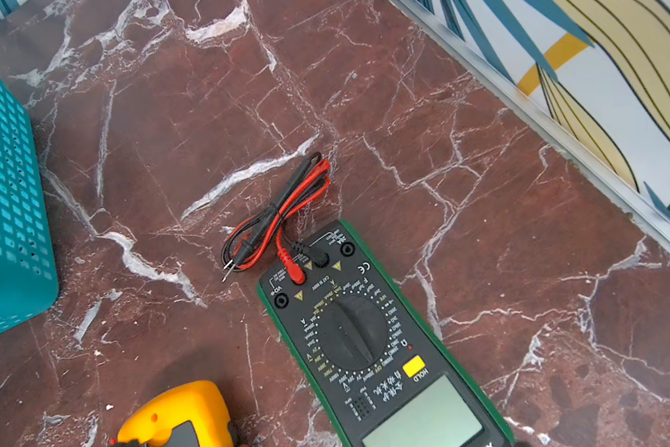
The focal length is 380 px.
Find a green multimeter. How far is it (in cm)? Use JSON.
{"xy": [425, 434], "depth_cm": 22.2}
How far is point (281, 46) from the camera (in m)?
0.342
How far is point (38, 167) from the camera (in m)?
0.342
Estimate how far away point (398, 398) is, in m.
0.228
